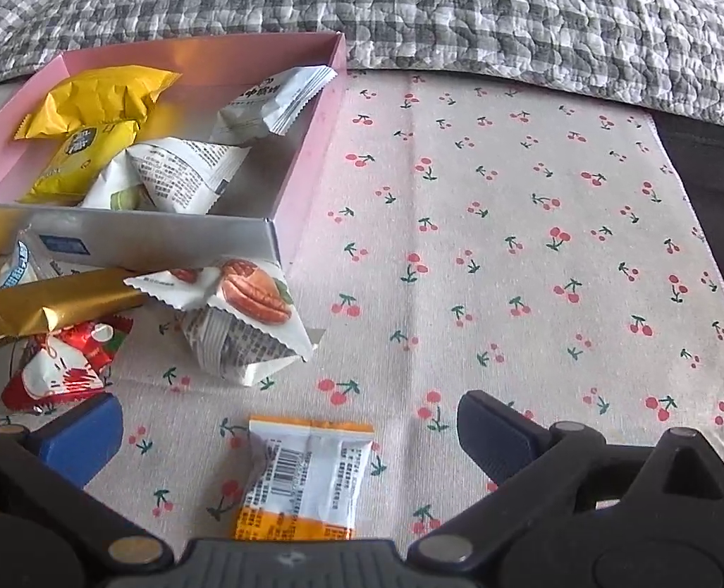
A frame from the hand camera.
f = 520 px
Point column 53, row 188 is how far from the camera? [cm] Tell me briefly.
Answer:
From the lens, point column 53, row 188 is about 27.7 cm away.
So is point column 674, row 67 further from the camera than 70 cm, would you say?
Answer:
nope
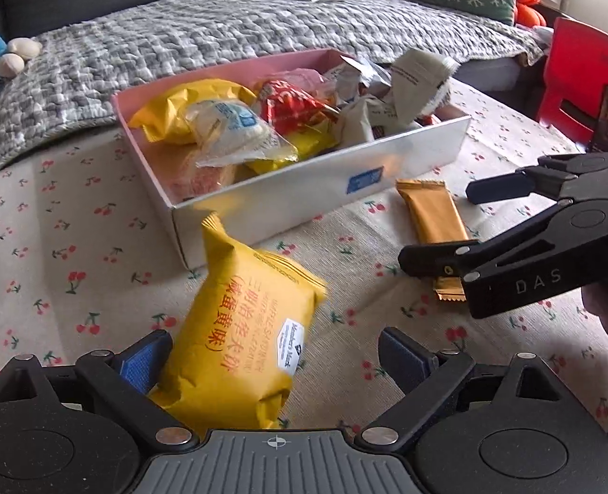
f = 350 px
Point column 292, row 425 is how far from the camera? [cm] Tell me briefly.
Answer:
From the lens, point column 292, row 425 is about 14.3 cm away.
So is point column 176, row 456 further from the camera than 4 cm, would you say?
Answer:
yep
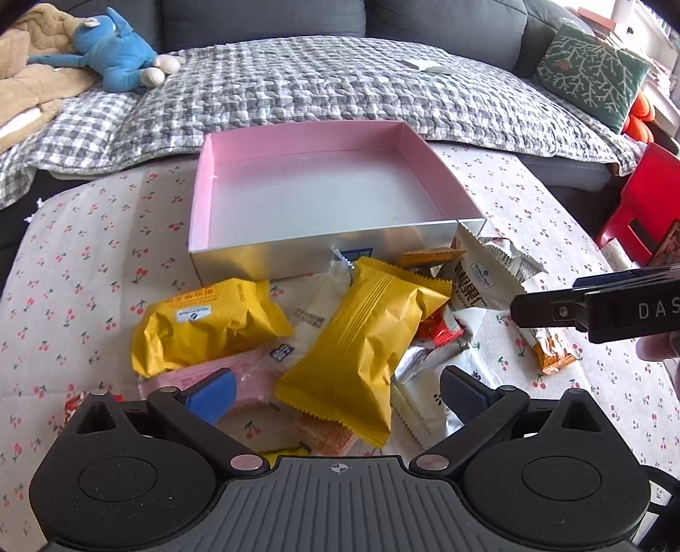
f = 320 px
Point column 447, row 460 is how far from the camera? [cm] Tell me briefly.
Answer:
From the lens, point column 447, row 460 is about 6.1 cm away.
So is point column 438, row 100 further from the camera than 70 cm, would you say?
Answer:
nope
